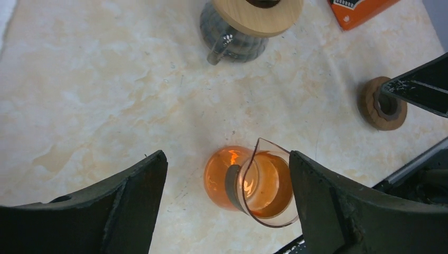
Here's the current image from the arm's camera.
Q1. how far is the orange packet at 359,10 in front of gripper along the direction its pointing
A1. 12.9in

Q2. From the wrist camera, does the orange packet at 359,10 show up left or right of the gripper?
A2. right

